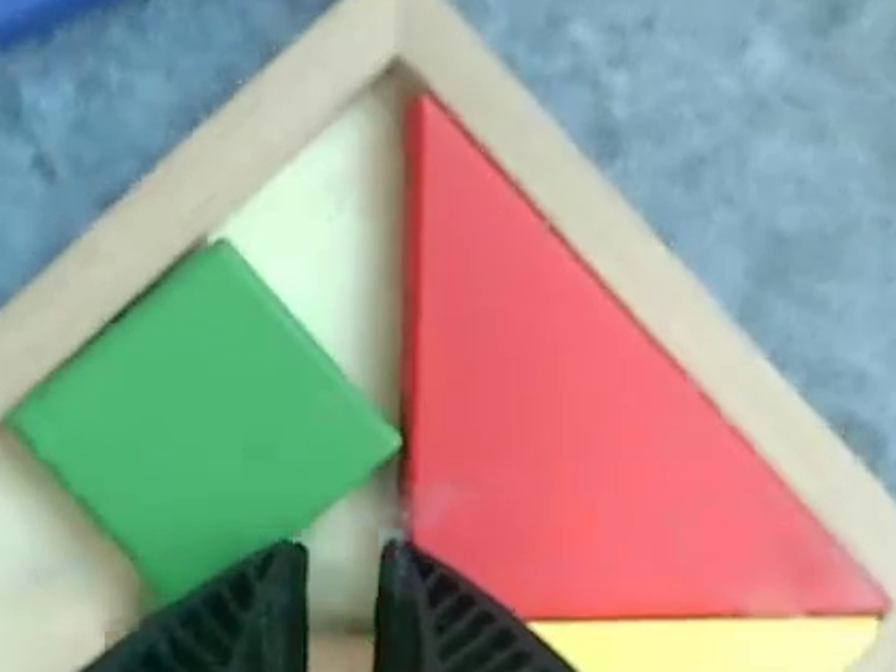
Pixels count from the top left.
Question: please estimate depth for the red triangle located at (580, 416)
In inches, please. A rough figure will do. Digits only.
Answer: 5

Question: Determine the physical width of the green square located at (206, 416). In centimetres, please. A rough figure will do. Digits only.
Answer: 3

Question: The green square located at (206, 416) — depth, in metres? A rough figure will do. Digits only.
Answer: 0.12

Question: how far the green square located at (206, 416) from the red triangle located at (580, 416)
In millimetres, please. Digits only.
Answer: 49

